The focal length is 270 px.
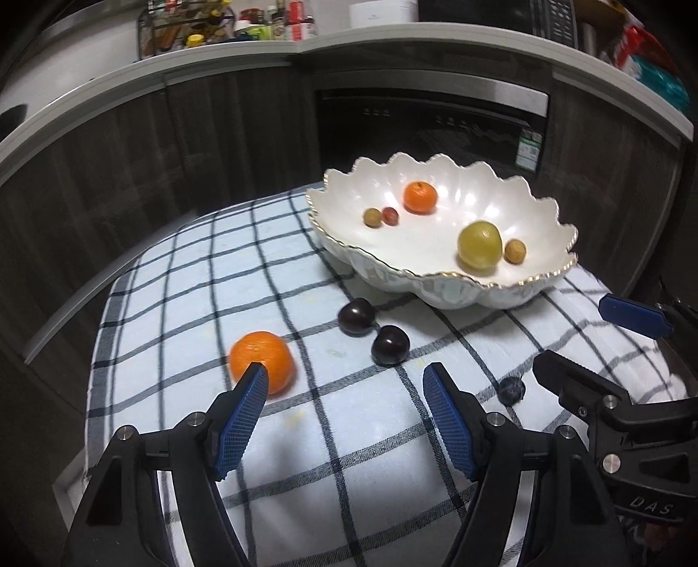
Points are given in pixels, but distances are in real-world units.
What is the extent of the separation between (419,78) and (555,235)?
1.500ft

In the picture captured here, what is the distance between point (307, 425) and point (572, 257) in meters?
0.243

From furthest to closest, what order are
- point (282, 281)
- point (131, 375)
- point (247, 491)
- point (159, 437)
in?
point (282, 281) → point (131, 375) → point (247, 491) → point (159, 437)

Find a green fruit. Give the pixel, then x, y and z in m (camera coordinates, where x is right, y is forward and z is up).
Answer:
(479, 243), at (0.122, 0.219, 0.048)

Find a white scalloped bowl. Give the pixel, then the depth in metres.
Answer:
(541, 286), 0.156 metres

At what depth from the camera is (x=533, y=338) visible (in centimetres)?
18.8

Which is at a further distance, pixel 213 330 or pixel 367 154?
pixel 367 154

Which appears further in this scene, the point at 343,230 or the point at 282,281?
the point at 343,230

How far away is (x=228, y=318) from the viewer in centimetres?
22.5

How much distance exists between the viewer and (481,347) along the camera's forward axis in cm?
19.0

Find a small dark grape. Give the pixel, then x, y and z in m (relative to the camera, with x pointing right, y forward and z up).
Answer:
(511, 387), at (0.114, 0.150, -0.062)

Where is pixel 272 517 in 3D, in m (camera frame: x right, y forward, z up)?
(-0.041, 0.111, -0.126)

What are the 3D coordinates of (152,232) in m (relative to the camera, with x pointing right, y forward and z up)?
(-0.428, 0.471, 0.143)

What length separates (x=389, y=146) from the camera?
58.4cm

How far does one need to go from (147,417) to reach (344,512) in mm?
159

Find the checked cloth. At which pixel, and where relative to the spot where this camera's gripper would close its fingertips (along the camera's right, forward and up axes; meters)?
(183,279), offset (-0.183, 0.136, 0.054)

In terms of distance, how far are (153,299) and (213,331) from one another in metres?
0.107

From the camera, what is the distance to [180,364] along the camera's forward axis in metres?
0.187

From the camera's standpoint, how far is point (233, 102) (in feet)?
1.546

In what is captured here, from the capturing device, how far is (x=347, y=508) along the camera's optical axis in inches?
4.56

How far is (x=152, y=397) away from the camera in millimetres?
163
